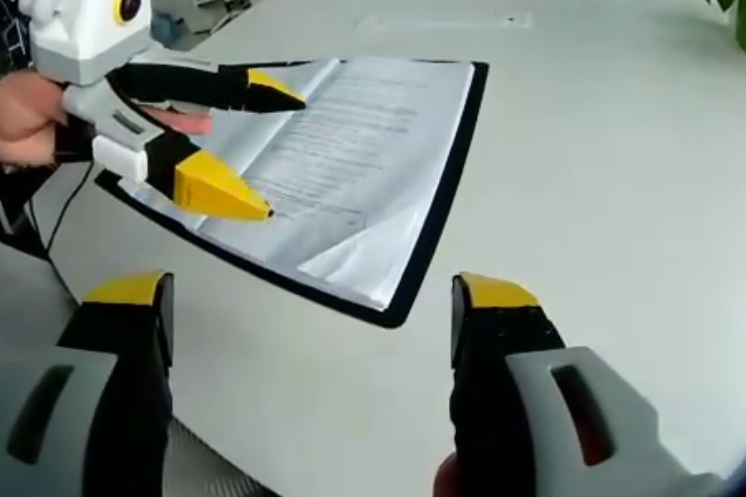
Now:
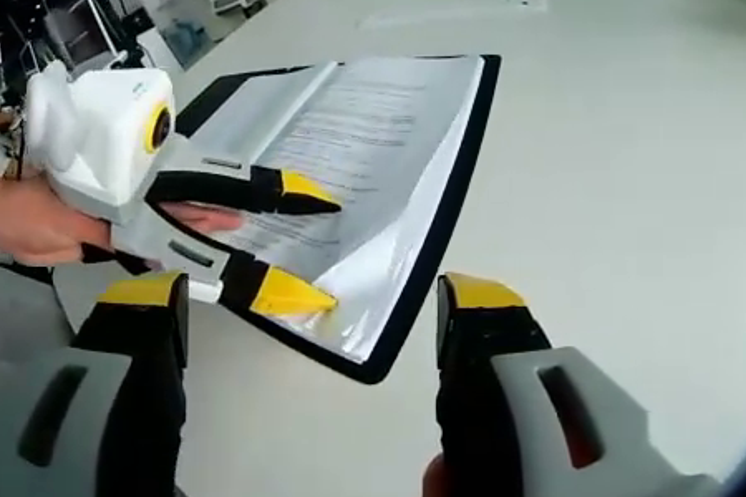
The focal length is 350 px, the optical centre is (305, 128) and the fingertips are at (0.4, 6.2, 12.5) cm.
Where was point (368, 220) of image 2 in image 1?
[375, 192]
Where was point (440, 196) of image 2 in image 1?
[438, 179]
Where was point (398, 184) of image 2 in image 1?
[402, 165]
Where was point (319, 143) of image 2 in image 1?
[326, 127]
